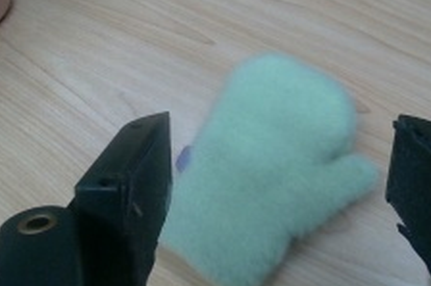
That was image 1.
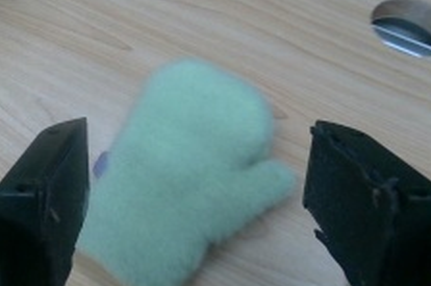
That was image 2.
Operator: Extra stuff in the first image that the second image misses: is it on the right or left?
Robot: Left.
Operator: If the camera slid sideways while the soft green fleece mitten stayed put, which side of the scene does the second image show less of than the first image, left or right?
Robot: Left.
